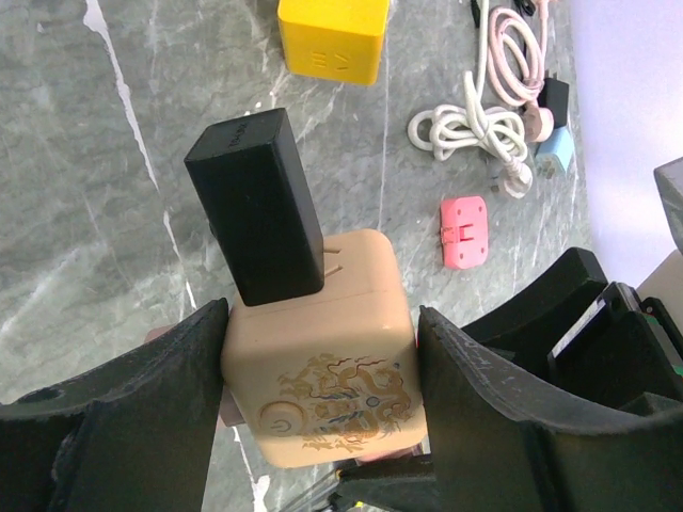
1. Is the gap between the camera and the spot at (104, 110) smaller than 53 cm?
Yes
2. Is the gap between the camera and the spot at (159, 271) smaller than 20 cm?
No
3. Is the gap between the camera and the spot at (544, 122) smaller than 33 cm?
No
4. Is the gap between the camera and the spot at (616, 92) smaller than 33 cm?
No
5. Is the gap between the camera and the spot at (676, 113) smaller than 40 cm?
No
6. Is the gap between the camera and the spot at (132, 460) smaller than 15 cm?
Yes
